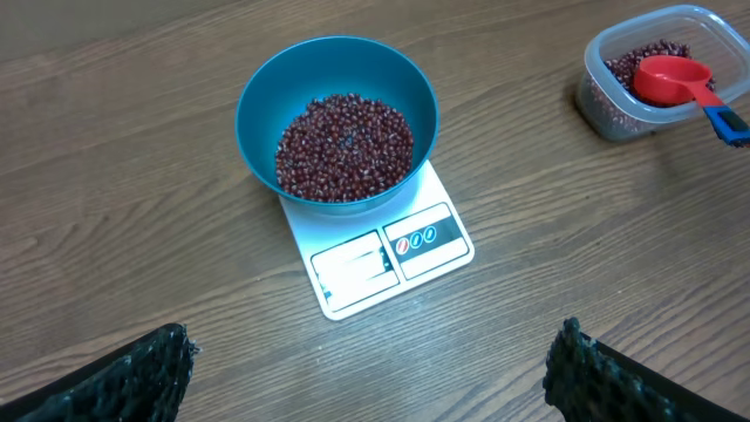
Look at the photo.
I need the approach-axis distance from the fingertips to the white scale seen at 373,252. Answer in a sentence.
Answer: The approach depth from the fingertips to the white scale seen at 373,252 is about 0.231 m.
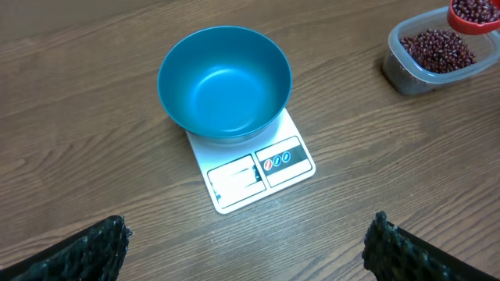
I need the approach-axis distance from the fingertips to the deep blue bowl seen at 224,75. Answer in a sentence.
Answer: The approach depth from the fingertips to the deep blue bowl seen at 224,75 is about 0.321 m.
